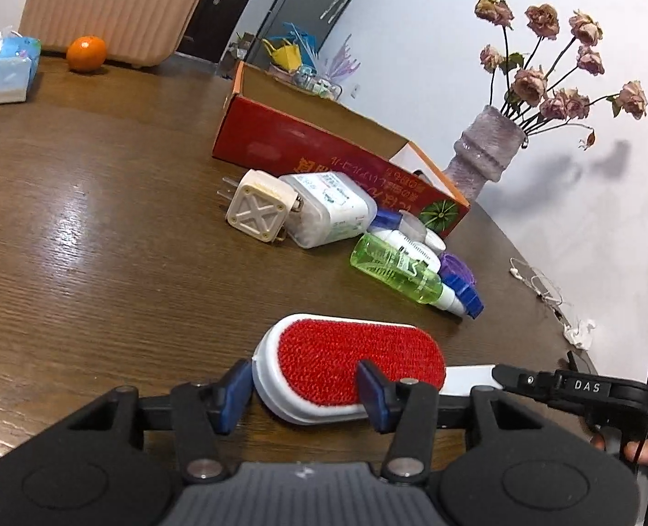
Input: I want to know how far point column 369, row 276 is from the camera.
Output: 30.9 centimeters
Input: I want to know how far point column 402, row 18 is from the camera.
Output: 160.0 centimeters
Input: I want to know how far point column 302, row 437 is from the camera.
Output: 16.2 centimeters
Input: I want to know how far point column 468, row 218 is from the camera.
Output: 70.5 centimeters
